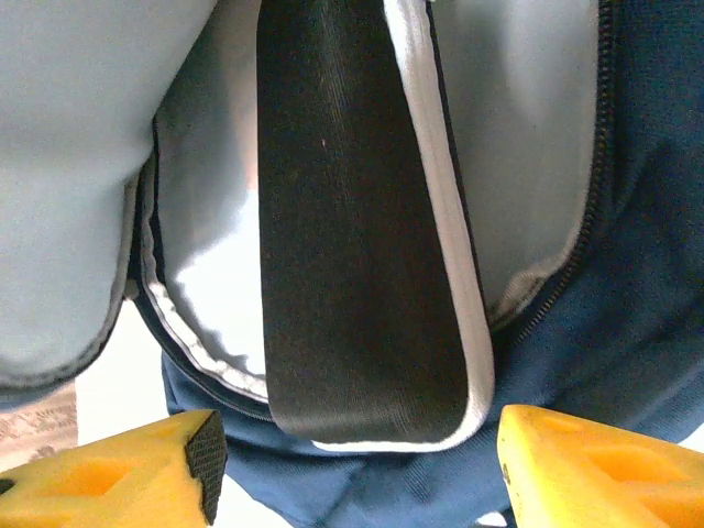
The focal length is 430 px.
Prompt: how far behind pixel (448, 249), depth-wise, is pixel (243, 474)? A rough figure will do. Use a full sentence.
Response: From the viewpoint, pixel (243, 474) is farther than pixel (448, 249) by approximately 9 cm.

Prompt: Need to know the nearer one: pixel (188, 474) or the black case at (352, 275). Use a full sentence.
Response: Looking at pixel (188, 474) and the black case at (352, 275), the camera sits closer to pixel (188, 474).

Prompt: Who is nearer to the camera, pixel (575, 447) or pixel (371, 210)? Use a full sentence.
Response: Checking pixel (575, 447) against pixel (371, 210), the one with less depth is pixel (575, 447).

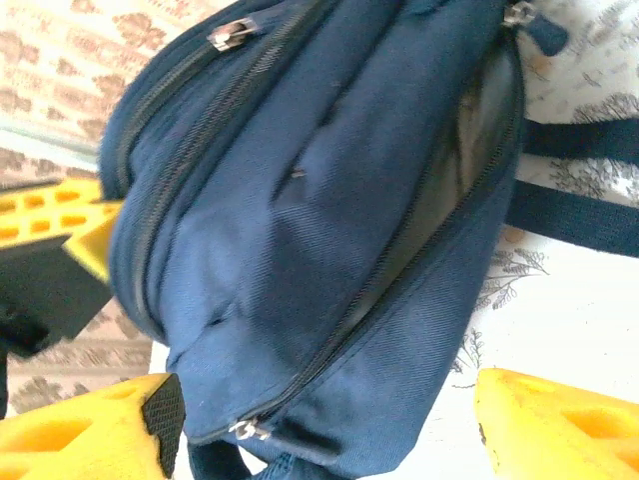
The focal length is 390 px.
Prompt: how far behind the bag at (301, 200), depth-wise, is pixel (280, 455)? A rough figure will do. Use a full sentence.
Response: From the viewpoint, pixel (280, 455) is farther than the bag at (301, 200) by approximately 4 cm.

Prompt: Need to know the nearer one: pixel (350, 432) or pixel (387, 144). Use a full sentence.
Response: Looking at pixel (350, 432) and pixel (387, 144), the camera sits closer to pixel (387, 144).

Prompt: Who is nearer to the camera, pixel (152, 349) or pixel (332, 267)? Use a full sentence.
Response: Checking pixel (152, 349) against pixel (332, 267), the one with less depth is pixel (332, 267).

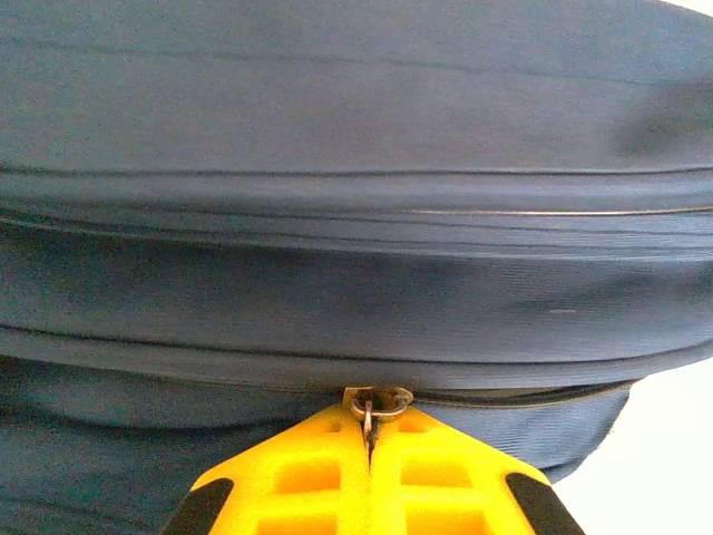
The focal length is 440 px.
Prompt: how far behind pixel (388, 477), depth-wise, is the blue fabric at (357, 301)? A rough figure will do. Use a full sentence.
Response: From the viewpoint, the blue fabric at (357, 301) is farther than pixel (388, 477) by approximately 3 cm.

